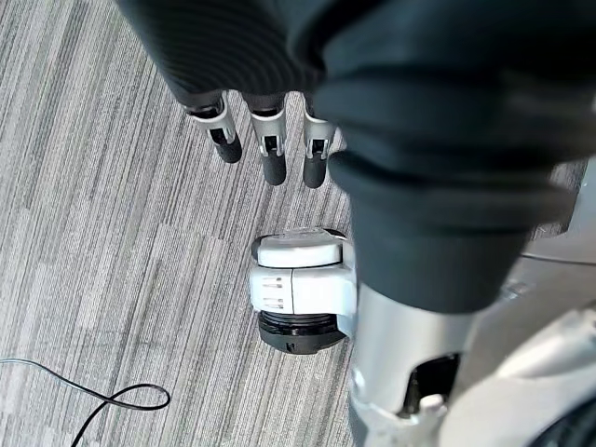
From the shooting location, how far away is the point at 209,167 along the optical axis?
538 mm

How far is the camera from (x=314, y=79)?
0.225ft

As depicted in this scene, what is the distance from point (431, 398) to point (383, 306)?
1.59 inches

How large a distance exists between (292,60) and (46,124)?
2.250 feet

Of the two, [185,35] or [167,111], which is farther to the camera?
[167,111]

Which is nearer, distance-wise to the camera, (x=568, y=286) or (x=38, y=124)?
(x=568, y=286)

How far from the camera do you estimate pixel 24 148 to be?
534 mm

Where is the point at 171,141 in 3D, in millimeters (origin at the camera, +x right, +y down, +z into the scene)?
(-244, -182, 537)

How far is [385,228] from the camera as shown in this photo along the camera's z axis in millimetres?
62

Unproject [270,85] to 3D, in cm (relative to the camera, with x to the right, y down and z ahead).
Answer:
(-0.9, -4.1, 7.7)

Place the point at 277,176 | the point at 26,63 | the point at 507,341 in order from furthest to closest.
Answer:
the point at 26,63, the point at 277,176, the point at 507,341

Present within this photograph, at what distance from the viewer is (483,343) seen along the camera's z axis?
0.098 meters

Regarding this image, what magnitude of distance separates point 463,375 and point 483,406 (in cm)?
1.3

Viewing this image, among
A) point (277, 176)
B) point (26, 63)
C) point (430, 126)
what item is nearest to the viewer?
point (430, 126)

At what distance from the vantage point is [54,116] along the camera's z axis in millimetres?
532

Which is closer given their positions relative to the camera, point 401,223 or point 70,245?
point 401,223

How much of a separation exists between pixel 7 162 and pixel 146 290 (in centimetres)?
35.1

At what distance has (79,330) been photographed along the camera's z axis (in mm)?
528

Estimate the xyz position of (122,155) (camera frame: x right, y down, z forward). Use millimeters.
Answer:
(-334, -156, 537)

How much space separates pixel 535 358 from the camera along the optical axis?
9.6 centimetres

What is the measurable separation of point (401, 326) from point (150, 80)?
637 mm

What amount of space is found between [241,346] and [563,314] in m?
0.501

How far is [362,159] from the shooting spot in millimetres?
59
